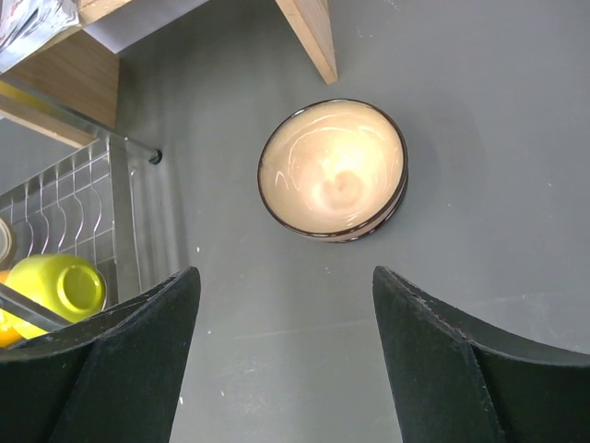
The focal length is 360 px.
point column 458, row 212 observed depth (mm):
352
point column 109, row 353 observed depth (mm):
75
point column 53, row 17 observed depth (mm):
318
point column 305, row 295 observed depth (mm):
400
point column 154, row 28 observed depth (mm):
613
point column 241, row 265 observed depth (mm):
443
